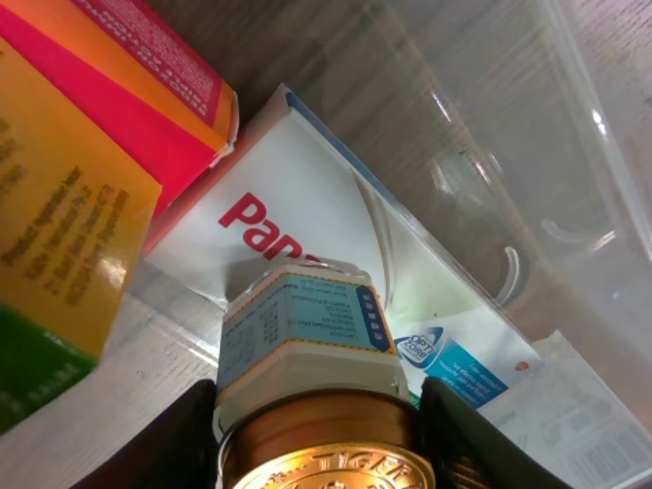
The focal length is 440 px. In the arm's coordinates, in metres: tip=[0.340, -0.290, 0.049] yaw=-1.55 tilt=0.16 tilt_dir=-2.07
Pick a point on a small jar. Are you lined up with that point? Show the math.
Small jar: at (311, 333)
Where the gripper would land: (295, 256)
Error right in the picture: about -0.001 m
Error up in the picture: about 0.017 m, ignoring height (the point only appears below the landing spot because of the viewpoint)
Picture right, in the arm's axes = (cos(yaw), sin(yaw)) = (cos(-1.55), sin(-1.55)) = (0.021, -1.000)
Picture up, in the arm's axes = (-sin(yaw), cos(yaw)) = (1.000, 0.021)
Move = error right * picture right + error up * picture up = -0.001 * (0.021, -1.000) + 0.017 * (1.000, 0.021) = (0.017, 0.001) m
Target = tip + move = (0.340, -0.290) + (0.017, 0.001) = (0.357, -0.289) m
Distance to move = sqrt(0.017^2 + 0.001^2) = 0.017 m
Lined up (within 0.02 m)? 0.017 < 0.02, so yes
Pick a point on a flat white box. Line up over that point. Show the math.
Flat white box: at (336, 204)
Where the gripper would land: (295, 256)
Error right in the picture: about 0.008 m
Error up in the picture: about 0.032 m
Picture right, in the arm's axes = (cos(yaw), sin(yaw)) = (cos(-1.55), sin(-1.55)) = (0.021, -1.000)
Picture up, in the arm's axes = (-sin(yaw), cos(yaw)) = (1.000, 0.021)
Move = error right * picture right + error up * picture up = 0.008 * (0.021, -1.000) + 0.032 * (1.000, 0.021) = (0.032, -0.007) m
Target = tip + move = (0.340, -0.290) + (0.032, -0.007) = (0.372, -0.297) m
Distance to move = sqrt(0.032^2 + (-0.007)^2) = 0.033 m
Lined up before moving (within 0.02 m)? 0.033 >= 0.02, so no
